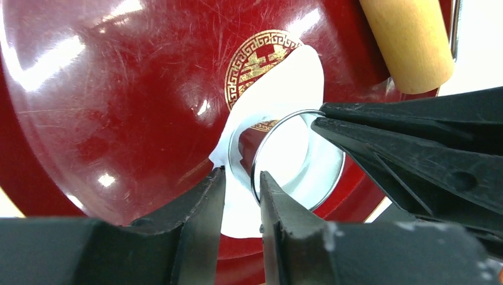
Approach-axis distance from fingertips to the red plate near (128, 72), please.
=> Approx. 3.7 centimetres
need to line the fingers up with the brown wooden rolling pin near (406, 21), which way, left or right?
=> Right
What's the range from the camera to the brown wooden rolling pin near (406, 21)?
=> Approx. 16.6 centimetres
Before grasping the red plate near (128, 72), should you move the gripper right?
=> No
